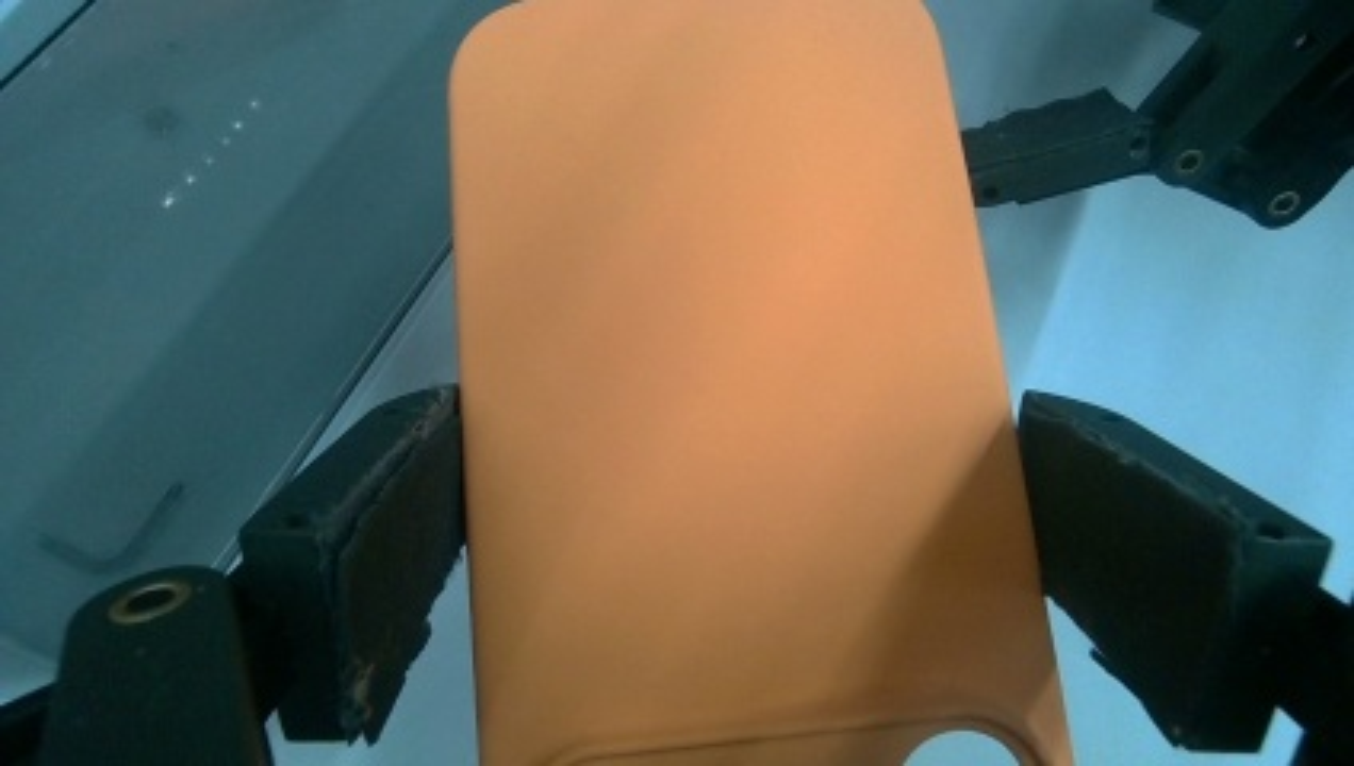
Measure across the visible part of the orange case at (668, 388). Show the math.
Actual size ~ 6.7 cm
Edges: (461, 397), (1003, 374)
Apparent size = sqrt((1003 - 461)**2 + (397 - 374)**2) = 542 px
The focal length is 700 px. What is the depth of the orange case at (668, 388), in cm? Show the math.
Distance from the camera = focal length * actual size / apparent size = 700 * 6.7 / 542 = 8.7 cm
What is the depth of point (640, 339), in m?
0.086
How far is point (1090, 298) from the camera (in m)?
0.185
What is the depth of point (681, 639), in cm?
7.9
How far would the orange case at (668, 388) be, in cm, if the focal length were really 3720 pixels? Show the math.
Distance from the camera = focal length * actual size / apparent size = 3720 * 6.7 / 542 = 46.0 cm
